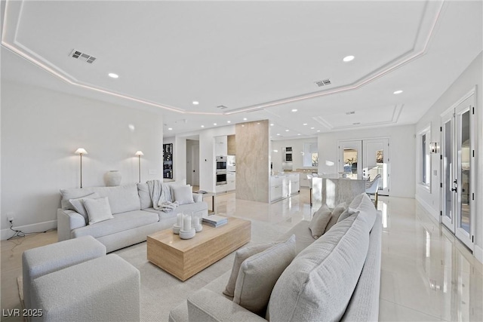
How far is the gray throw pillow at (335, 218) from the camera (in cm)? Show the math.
Edge pixels: (346, 203), (325, 232)
True span: about 41.3 cm
Span in the image = sqrt((346 - 325)^2 + (232 - 203)^2) = 36 px
Focal length: about 210 px
Distance from the camera = focal length * true span / span in the image = 210 * 41.3 / 36 = 240.9 cm
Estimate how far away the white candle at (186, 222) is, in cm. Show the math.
Edge pixels: (187, 214), (186, 230)
True span: about 19.9 cm
Span in the image = sqrt((187 - 186)^2 + (230 - 214)^2) = 16 px
Distance from the camera = focal length * true span / span in the image = 210 * 19.9 / 16 = 261.2 cm
